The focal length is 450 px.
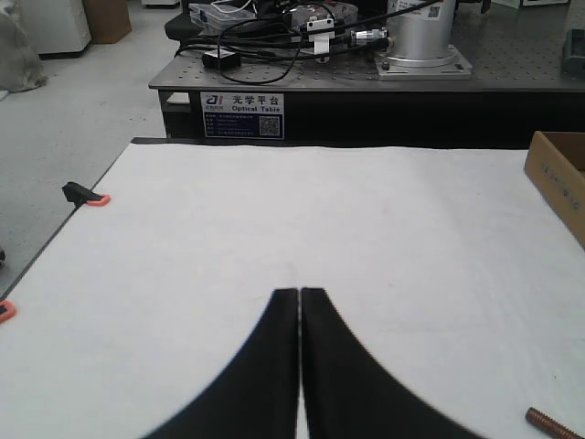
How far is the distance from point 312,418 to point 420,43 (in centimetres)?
61.9

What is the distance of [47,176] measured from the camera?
1.948 meters

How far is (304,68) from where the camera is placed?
2.185 ft

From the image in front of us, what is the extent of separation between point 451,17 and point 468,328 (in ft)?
1.494

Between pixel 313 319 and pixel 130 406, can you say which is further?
pixel 130 406

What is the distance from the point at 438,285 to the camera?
14.43 inches

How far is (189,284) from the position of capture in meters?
0.374

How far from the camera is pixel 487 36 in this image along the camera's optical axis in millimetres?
792

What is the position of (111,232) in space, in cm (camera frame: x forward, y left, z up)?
(43.6, 17.4, -3.1)

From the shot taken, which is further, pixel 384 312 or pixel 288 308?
pixel 384 312

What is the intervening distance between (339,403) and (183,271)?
33.7cm

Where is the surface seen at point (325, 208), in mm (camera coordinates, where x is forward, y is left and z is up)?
(462, -34, -8)

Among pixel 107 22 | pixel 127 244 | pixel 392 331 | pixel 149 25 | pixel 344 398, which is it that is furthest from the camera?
pixel 149 25

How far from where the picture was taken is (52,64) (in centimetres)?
329.9

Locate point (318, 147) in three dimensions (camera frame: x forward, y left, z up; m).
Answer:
(0.575, -0.033, 0.067)

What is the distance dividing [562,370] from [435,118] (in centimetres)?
37.6

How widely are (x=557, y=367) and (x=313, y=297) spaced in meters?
0.271

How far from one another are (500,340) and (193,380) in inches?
8.41

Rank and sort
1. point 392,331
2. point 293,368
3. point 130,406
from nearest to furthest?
point 293,368 < point 130,406 < point 392,331

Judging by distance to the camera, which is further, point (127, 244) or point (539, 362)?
point (127, 244)

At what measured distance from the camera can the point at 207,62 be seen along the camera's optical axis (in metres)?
0.660

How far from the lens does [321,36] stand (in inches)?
25.96

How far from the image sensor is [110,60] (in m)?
3.352
